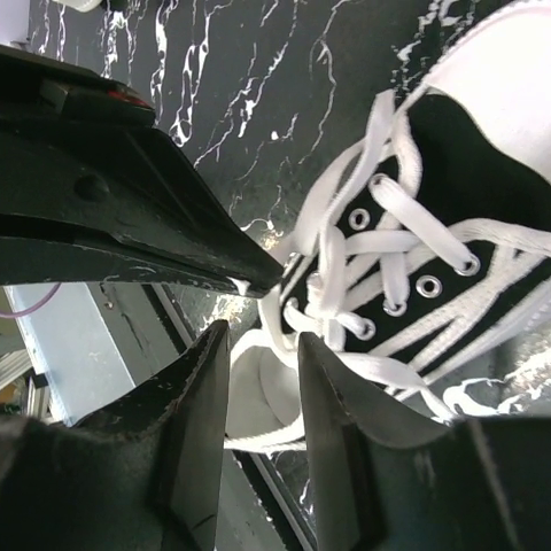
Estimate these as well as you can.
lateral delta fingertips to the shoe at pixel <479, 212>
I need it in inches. 3 in to the right.
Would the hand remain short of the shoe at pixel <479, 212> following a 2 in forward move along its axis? Nope.
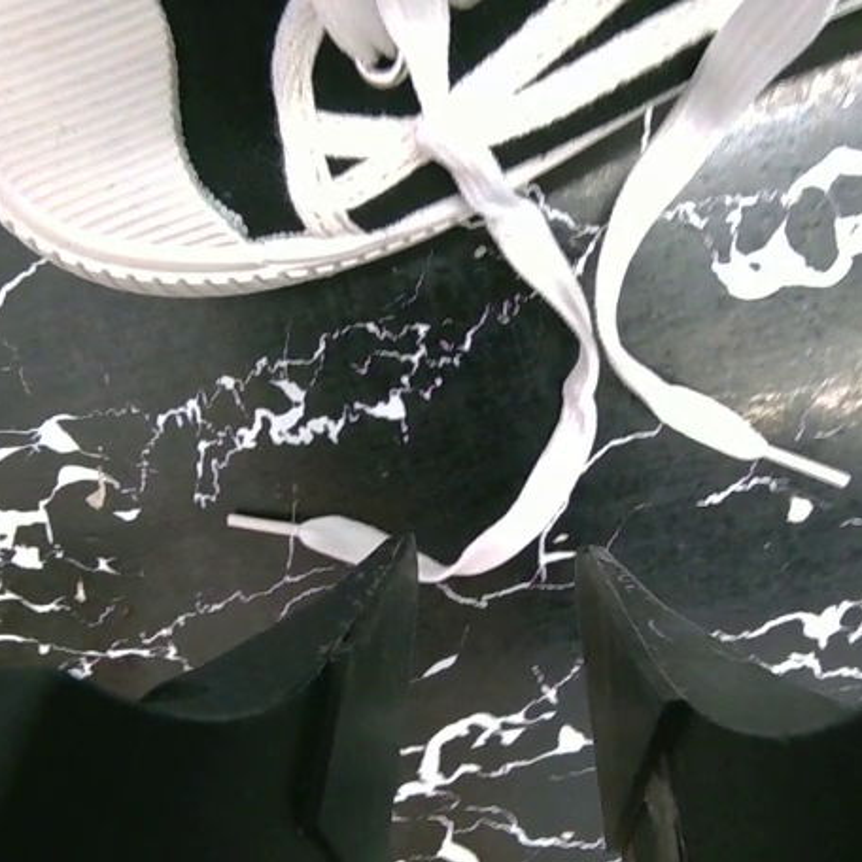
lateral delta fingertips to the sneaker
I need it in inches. 2 in to the left.
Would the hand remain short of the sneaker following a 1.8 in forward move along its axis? Nope.
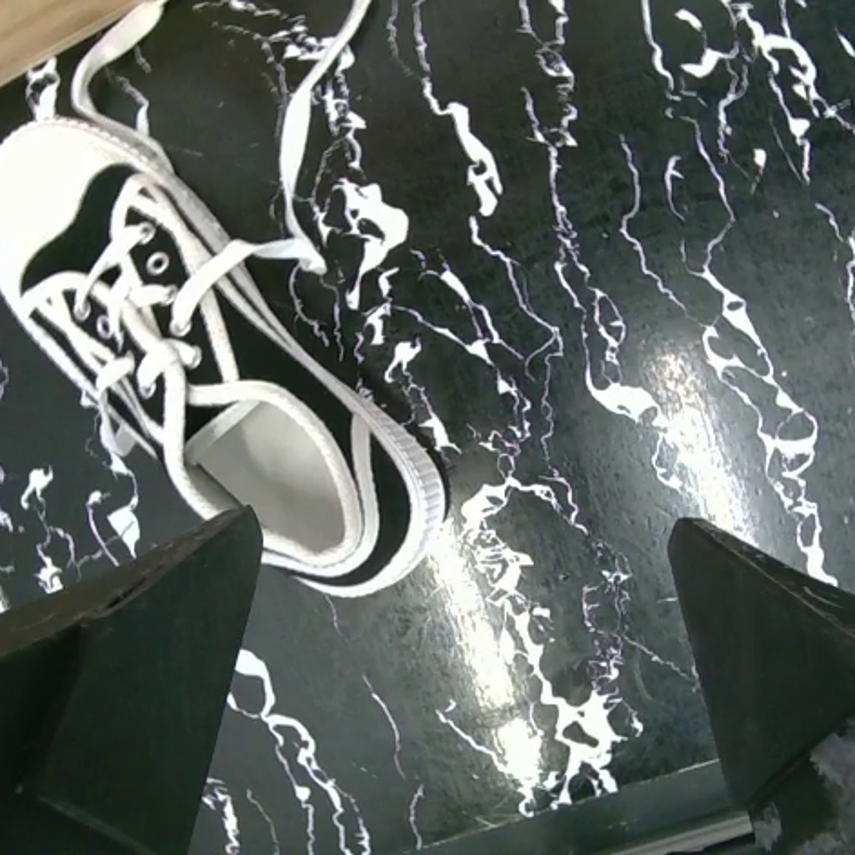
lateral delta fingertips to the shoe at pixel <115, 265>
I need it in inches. 6 in to the left.
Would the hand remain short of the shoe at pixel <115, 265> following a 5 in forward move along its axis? Yep.
